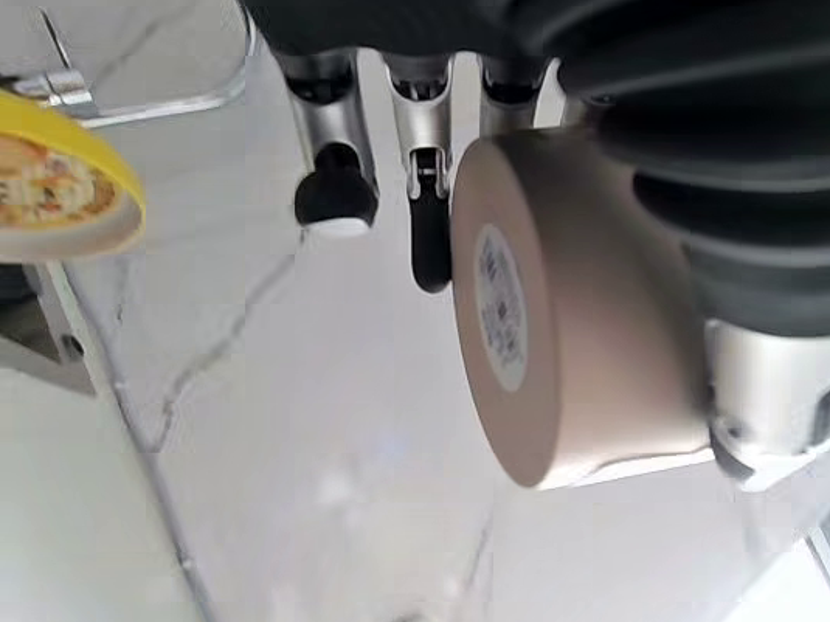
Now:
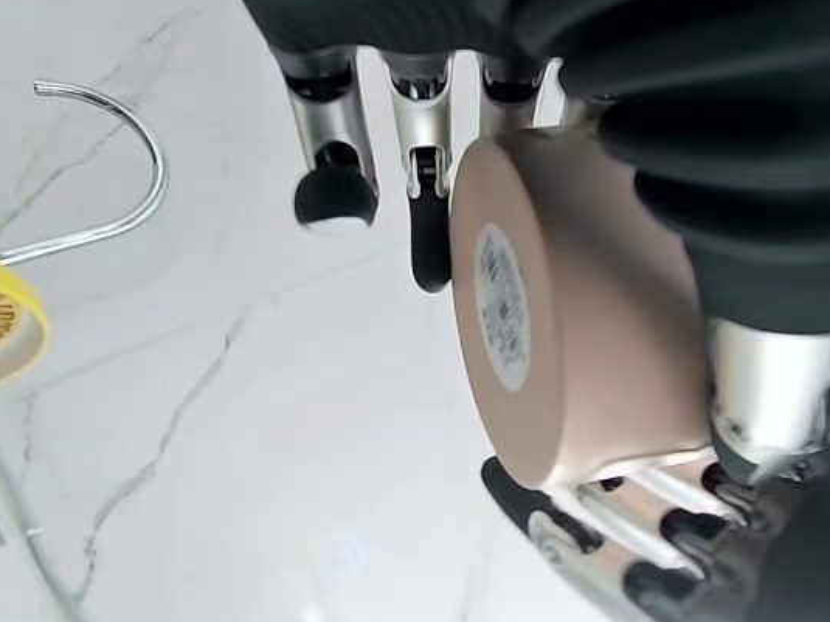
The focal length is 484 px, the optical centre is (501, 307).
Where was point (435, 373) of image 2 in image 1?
hidden
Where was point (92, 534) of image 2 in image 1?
[171, 397]
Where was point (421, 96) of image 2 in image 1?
on the gripper
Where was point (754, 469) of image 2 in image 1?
on the gripper
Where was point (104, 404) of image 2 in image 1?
[188, 277]
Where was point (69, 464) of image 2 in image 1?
[153, 329]
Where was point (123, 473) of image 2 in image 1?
[201, 345]
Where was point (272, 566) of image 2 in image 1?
[324, 452]
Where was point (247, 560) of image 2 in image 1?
[303, 443]
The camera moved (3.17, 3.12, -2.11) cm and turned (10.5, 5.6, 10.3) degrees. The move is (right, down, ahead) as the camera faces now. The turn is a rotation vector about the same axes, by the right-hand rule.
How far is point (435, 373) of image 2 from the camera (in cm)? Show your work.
Same point in image 1: hidden, so can't triangulate
Estimated depth: about 76.4 cm
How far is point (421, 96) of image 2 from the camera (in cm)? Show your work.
Same point in image 1: it moves with the camera, so can't triangulate
Estimated depth: about 12.1 cm
